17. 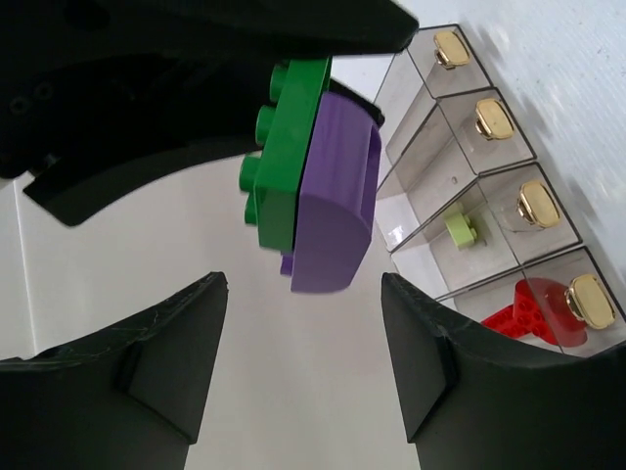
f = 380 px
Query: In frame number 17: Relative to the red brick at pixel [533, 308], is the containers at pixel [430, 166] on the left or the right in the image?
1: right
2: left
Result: 2
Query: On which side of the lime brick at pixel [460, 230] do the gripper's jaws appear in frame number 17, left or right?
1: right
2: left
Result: 2
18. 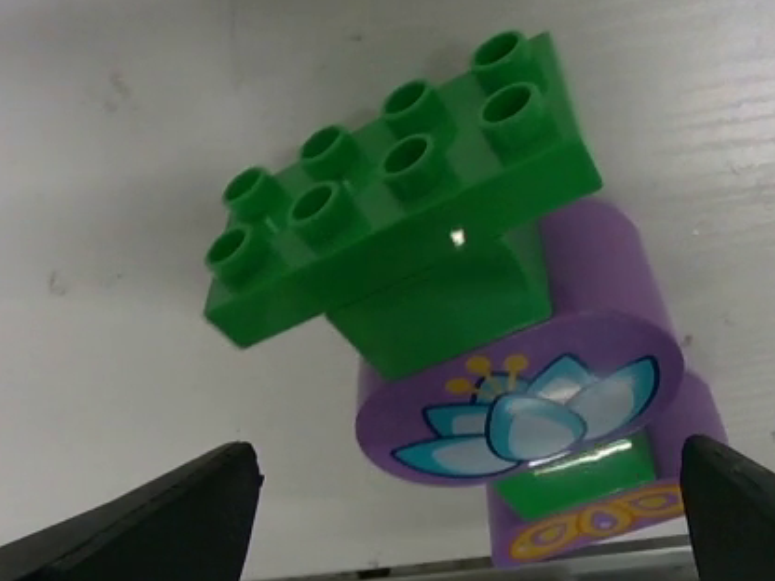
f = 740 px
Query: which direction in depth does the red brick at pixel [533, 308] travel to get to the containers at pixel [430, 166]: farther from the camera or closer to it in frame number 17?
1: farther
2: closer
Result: 1
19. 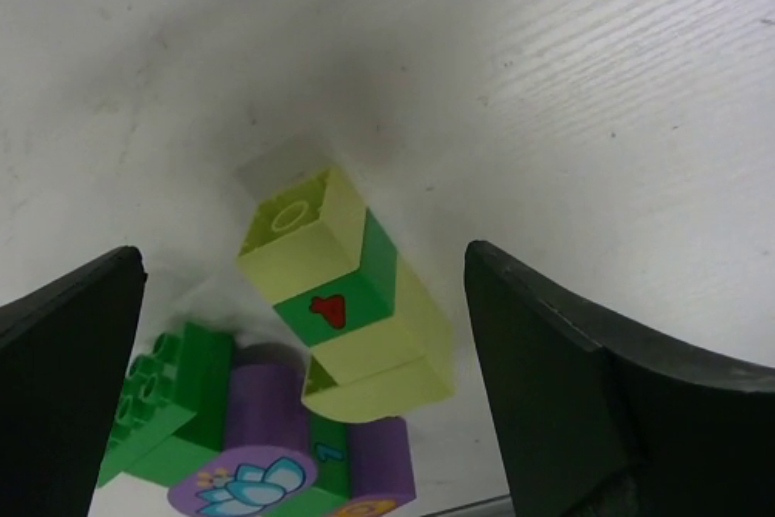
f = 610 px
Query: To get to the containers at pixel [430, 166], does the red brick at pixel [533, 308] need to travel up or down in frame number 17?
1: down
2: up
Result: 2
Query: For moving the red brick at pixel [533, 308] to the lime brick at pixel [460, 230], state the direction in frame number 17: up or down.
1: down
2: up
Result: 2
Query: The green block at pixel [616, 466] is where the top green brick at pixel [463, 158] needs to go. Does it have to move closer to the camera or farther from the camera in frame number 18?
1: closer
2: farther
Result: 2
